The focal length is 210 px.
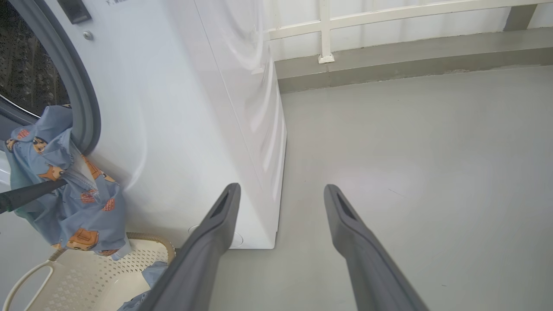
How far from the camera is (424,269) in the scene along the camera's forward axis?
0.374 m

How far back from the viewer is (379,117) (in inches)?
28.00

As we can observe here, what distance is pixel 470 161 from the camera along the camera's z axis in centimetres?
51.3

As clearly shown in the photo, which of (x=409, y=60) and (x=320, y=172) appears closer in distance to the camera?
(x=320, y=172)

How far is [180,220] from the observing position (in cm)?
38.1

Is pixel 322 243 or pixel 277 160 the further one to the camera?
pixel 277 160

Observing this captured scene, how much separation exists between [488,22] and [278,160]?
120.9 centimetres

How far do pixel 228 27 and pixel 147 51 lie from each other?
0.131 meters

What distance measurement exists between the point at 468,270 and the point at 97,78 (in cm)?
60.1

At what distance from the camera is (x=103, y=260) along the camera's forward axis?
0.457 m

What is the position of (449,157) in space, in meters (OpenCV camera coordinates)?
(0.441, -0.040, 0.535)

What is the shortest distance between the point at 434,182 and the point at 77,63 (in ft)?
2.147

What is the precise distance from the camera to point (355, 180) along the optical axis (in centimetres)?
54.8

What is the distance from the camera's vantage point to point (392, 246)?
0.415m

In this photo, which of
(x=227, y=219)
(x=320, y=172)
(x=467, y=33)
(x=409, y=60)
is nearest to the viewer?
(x=227, y=219)

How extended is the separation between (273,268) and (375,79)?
0.862 m

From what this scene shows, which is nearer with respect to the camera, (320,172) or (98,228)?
(98,228)

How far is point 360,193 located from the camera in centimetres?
51.8

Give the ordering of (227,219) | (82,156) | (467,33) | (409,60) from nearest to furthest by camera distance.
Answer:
(227,219) < (82,156) < (409,60) < (467,33)

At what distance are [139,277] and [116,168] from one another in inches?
11.78

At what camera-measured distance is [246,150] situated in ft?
1.018

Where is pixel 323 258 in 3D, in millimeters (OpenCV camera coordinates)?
(95, 170, 428)

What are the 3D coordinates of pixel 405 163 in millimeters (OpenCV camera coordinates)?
(337, -27, 554)
